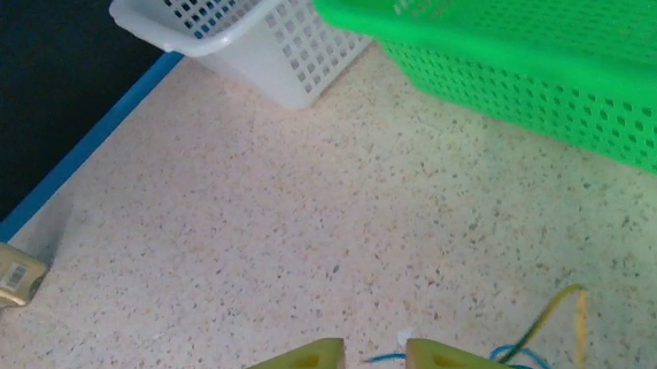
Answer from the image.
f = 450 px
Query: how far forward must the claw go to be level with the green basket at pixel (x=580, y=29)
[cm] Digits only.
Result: 24
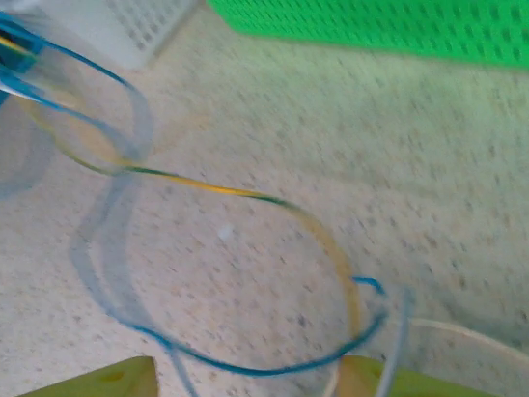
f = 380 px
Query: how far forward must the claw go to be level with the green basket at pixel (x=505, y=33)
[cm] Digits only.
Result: 11
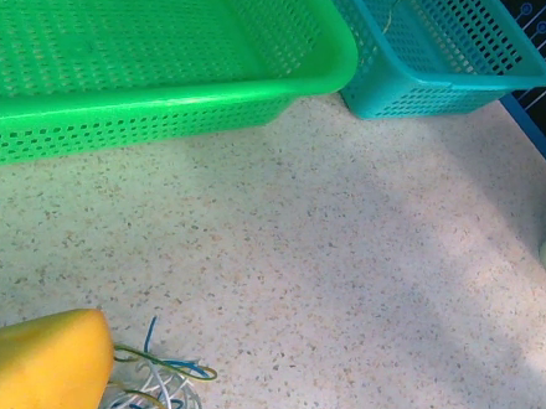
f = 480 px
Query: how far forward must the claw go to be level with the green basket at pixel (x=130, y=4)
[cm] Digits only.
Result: 38
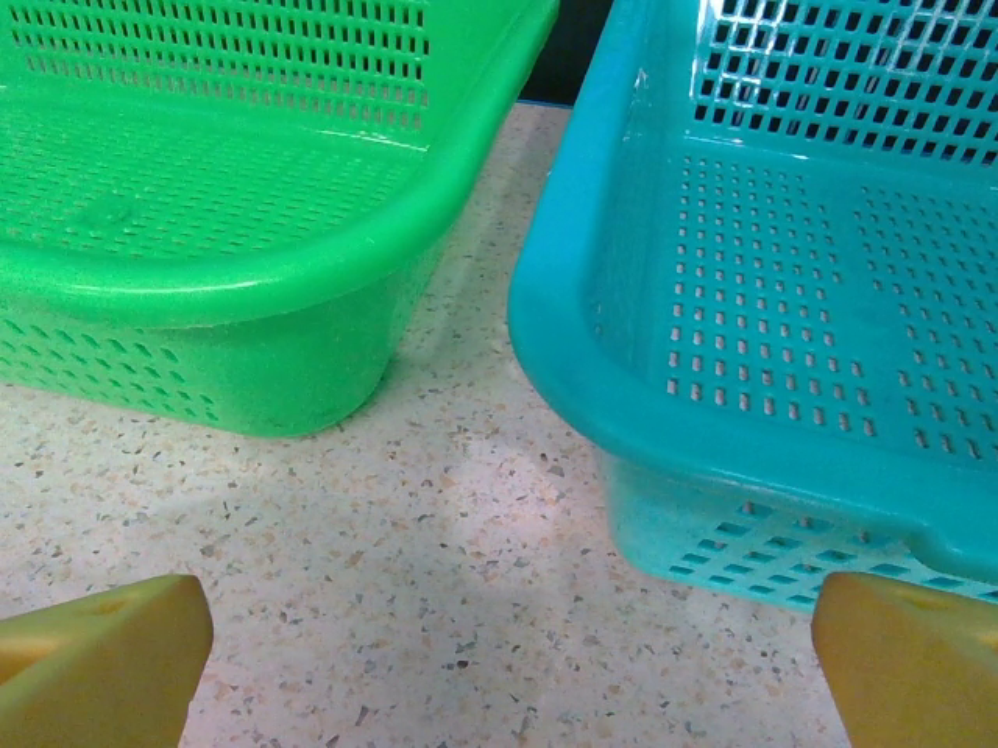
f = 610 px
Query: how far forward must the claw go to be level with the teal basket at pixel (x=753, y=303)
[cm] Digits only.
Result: 18
